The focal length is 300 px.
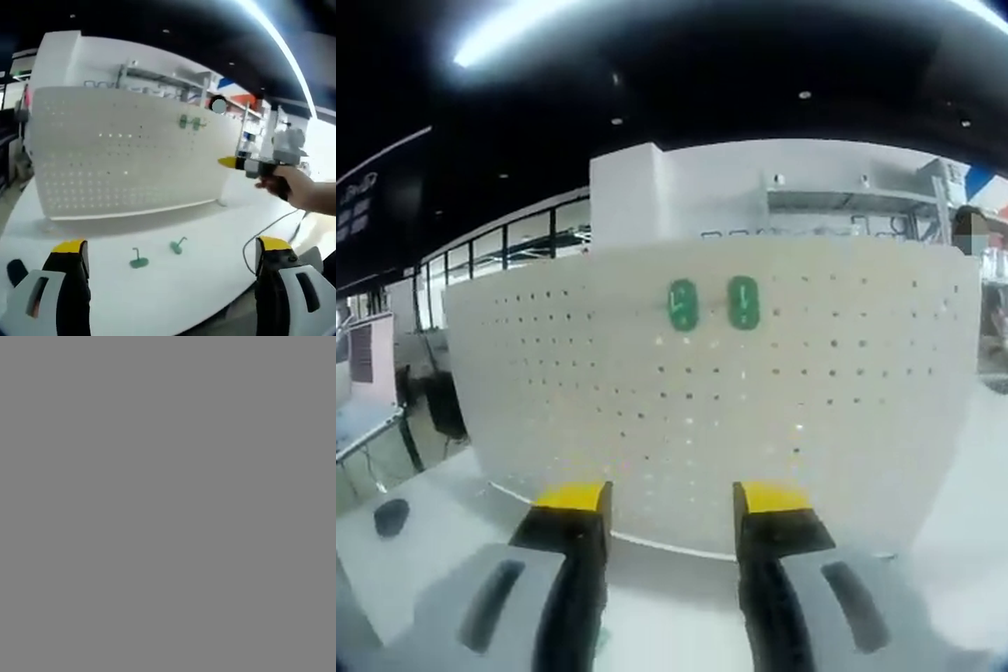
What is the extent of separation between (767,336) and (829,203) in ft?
7.985

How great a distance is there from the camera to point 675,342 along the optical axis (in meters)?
0.268

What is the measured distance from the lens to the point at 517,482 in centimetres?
40.0

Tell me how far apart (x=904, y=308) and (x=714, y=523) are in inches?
11.73

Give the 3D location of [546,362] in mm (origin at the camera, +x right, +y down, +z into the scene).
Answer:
(-146, 30, 323)

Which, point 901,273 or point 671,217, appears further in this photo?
point 671,217

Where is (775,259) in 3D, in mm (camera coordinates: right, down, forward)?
(86, -63, 229)

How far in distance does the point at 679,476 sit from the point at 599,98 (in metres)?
2.635

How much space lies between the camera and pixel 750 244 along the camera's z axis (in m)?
0.234

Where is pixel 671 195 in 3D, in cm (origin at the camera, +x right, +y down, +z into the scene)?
(-0.4, -141.9, 275.4)

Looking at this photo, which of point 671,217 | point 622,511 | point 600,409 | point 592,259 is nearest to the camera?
point 592,259

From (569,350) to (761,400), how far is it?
20.5cm

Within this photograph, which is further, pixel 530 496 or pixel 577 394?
pixel 530 496

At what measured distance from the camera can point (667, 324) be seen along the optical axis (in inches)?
10.55

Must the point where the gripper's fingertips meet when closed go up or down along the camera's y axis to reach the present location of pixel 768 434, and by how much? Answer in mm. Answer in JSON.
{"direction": "down", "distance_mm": 33}

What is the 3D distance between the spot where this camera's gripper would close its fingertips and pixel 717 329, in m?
0.146

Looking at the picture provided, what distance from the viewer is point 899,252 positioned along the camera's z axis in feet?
0.628

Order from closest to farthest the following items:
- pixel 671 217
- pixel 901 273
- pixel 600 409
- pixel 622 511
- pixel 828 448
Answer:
pixel 901 273 < pixel 828 448 < pixel 600 409 < pixel 622 511 < pixel 671 217

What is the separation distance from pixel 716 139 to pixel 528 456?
3.061 meters

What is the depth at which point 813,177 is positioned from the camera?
7.407 ft

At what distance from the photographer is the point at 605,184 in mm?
2721

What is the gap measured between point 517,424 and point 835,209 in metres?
2.740

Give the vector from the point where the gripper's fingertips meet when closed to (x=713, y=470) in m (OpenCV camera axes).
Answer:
(0.032, 0.079, 0.153)

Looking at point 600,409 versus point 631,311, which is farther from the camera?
point 600,409

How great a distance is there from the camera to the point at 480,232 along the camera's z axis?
434.9 cm

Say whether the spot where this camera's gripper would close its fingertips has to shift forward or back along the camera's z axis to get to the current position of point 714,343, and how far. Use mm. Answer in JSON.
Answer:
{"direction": "forward", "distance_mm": 131}

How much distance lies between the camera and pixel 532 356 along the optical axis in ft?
1.082
